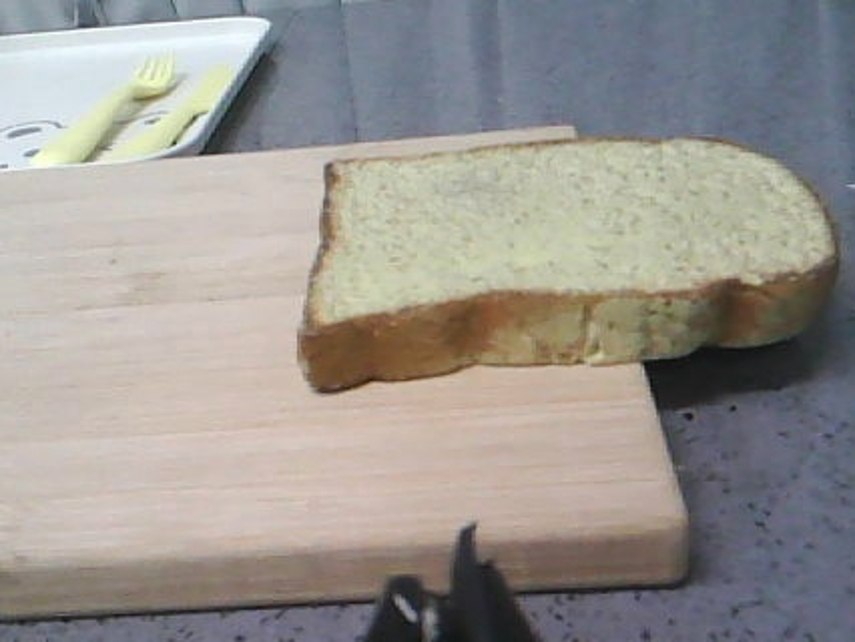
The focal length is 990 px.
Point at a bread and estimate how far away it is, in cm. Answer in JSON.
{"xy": [556, 251], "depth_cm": 26.5}
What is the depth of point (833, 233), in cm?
26.6
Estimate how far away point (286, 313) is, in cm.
28.6
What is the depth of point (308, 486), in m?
0.215
